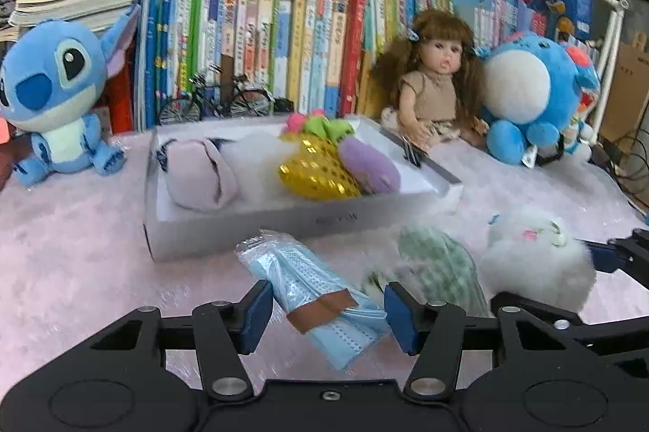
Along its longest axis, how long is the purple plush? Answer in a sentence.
It's about 6.9 centimeters long.
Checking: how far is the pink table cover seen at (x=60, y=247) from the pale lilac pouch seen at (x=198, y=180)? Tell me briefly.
~14.3 centimeters
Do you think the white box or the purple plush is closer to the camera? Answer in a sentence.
Pretty sure it's the white box.
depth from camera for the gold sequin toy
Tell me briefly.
Somewhere near 29.2 centimeters.
